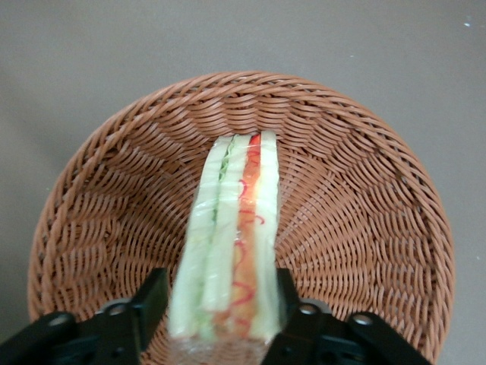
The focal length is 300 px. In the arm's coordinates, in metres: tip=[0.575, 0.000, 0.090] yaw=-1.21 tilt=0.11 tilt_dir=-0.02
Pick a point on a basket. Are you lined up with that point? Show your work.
Basket: at (365, 239)
Where the gripper would land: (223, 280)
Gap right in the image: about 0.118 m
Gap up in the image: about 0.001 m
Image right, in the arm's axes = (cos(yaw), sin(yaw)) = (cos(-1.21), sin(-1.21)) = (0.353, -0.936)
Image up, in the arm's axes = (-sin(yaw), cos(yaw)) = (0.936, 0.353)
Move = gap right * image right + gap up * image up = 0.118 * (0.353, -0.936) + 0.001 * (0.936, 0.353) = (0.043, -0.110) m
New position = tip + move = (0.575, 0.000) + (0.043, -0.110) = (0.618, -0.110) m
Distance to move = sqrt(0.043^2 + (-0.110)^2) = 0.118 m
Lined up (within 0.02 m)? 0.118 >= 0.02, so no
